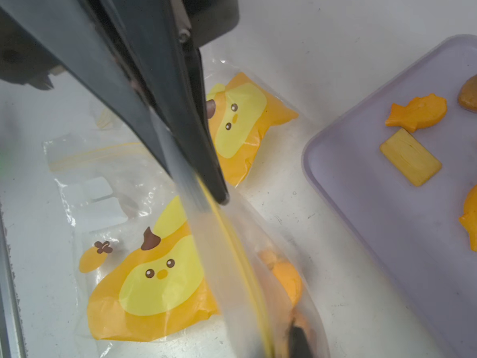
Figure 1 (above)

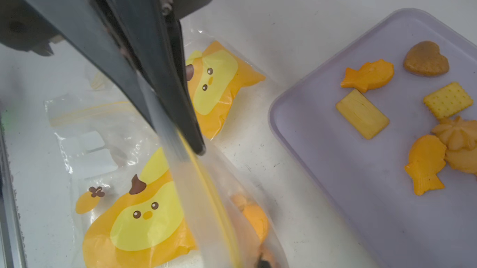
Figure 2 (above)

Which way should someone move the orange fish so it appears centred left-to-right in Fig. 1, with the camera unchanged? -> Left
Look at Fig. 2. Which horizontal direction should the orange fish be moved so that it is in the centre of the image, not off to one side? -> Left
